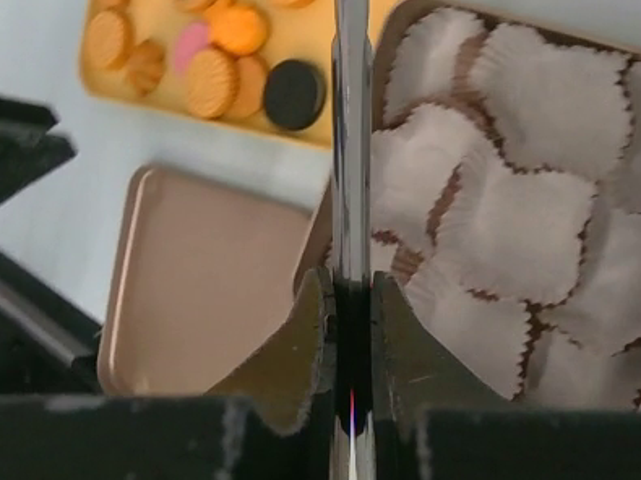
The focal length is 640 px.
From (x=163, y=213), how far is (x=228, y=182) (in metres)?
0.07

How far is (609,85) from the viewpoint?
279mm

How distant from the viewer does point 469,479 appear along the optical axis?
31 mm

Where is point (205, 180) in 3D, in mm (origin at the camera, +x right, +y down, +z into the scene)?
(-83, -43, 464)

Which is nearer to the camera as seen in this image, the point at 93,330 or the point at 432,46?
the point at 432,46

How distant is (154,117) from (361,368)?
1.458 ft

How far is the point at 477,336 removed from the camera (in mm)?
324

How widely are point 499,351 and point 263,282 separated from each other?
0.578ft

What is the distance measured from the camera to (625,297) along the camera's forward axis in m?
0.28

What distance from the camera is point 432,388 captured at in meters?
0.08

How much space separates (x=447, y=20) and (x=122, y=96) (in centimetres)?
29.7

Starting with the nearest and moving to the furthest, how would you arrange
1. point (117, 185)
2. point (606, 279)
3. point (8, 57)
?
point (606, 279), point (117, 185), point (8, 57)

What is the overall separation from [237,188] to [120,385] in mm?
194

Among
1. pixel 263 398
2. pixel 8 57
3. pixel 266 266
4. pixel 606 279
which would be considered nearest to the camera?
pixel 263 398

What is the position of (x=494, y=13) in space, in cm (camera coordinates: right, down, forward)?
(8.3, -10.8, 29.3)

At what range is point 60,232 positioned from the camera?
572 millimetres

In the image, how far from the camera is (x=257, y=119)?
43.3 centimetres

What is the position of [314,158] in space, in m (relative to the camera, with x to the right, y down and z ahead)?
(-0.004, -0.053, 0.411)

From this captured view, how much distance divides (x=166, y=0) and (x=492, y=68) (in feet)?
0.94

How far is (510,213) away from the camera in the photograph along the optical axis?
311 mm

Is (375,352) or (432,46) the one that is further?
(432,46)

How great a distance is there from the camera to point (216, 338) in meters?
0.46

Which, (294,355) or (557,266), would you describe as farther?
(557,266)
